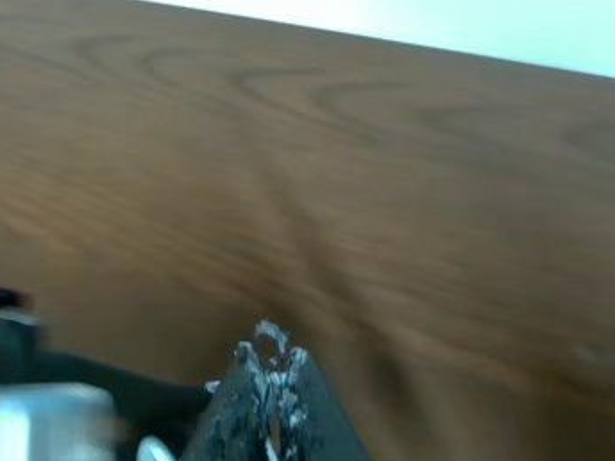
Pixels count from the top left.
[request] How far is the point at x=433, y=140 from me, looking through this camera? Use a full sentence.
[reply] The point at x=433, y=140 has a depth from the camera of 552 millimeters.
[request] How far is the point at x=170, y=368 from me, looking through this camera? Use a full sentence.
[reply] The point at x=170, y=368 has a depth from the camera of 430 millimeters.
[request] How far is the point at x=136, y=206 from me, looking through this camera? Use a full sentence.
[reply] The point at x=136, y=206 has a depth from the camera of 516 millimeters.
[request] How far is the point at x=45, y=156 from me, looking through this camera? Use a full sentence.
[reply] The point at x=45, y=156 has a depth from the camera of 552 millimeters.
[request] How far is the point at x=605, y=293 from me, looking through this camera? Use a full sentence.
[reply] The point at x=605, y=293 has a depth from the camera of 459 millimeters.
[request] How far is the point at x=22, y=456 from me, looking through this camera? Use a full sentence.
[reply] The point at x=22, y=456 has a depth from the camera of 124 millimeters.
